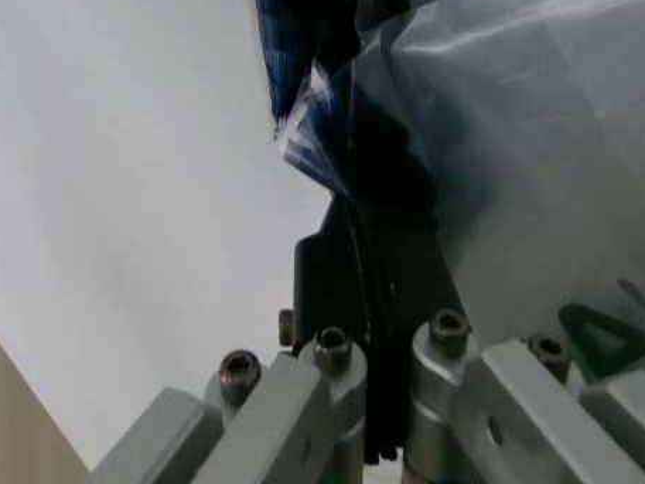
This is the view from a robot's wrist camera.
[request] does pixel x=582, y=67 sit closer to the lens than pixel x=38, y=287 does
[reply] yes
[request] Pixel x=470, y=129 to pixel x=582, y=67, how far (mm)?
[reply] Looks like 31 millimeters.
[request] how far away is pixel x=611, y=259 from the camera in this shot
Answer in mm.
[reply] I'd estimate 139 millimeters.
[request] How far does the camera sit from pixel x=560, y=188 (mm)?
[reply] About 133 millimeters from the camera.
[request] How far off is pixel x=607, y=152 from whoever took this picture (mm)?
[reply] Estimated at 130 millimeters.
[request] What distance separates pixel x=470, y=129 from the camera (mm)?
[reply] It's roughly 131 millimeters from the lens.
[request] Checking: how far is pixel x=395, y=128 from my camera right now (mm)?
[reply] Looks like 128 millimeters.
